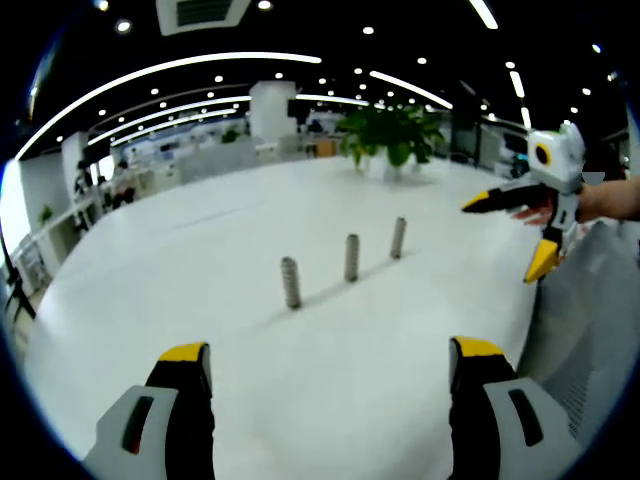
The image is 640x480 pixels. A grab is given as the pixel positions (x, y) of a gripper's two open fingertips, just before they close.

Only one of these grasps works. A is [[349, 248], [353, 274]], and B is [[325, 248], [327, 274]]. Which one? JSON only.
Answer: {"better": "A", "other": "misses"}

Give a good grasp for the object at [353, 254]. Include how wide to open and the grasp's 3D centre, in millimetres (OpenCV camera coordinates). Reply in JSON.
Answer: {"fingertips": [[333, 254], [370, 267]], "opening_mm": 47, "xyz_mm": [28, 17, 237]}

